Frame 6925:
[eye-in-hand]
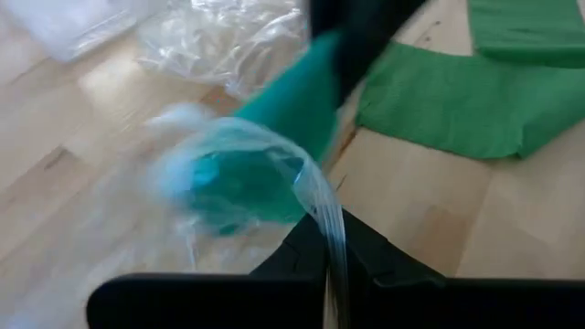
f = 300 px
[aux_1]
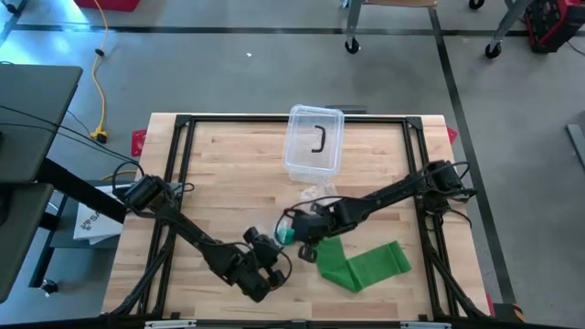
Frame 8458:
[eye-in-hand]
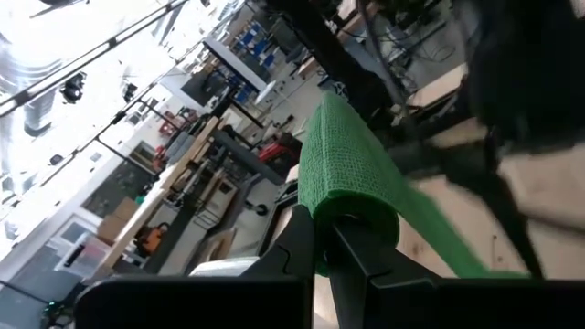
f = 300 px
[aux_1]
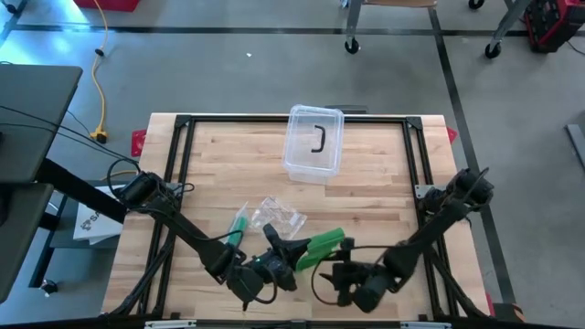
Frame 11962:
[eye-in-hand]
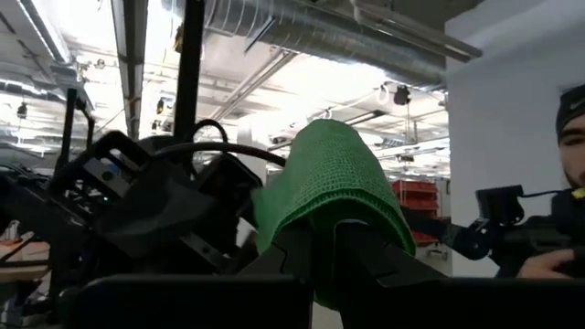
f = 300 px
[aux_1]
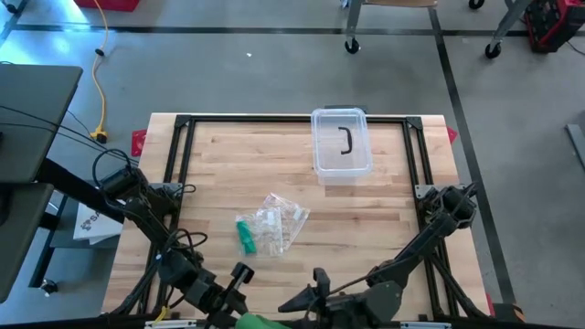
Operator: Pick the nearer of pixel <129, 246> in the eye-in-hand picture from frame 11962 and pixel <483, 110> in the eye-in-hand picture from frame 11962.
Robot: Pixel <129, 246> in the eye-in-hand picture from frame 11962 is the nearer one.
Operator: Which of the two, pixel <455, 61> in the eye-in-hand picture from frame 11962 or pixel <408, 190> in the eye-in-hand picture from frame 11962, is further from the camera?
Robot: Pixel <408, 190> in the eye-in-hand picture from frame 11962 is the farther one.
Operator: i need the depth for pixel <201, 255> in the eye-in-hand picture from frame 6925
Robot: Pixel <201, 255> in the eye-in-hand picture from frame 6925 sits about 7 inches away.
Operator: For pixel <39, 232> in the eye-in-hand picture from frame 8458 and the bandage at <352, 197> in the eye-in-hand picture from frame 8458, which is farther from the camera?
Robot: Pixel <39, 232> in the eye-in-hand picture from frame 8458 is further.
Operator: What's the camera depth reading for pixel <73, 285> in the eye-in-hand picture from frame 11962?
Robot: Estimated at 10 inches.
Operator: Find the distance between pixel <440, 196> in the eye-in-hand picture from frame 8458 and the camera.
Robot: That's 17 inches.
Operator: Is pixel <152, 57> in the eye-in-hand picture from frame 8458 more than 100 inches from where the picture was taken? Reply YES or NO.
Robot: YES
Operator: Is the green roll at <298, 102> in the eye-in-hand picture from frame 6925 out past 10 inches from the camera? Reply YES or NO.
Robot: NO
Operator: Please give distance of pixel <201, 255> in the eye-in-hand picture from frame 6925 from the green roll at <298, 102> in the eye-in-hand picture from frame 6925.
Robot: Straight line: 4 inches.
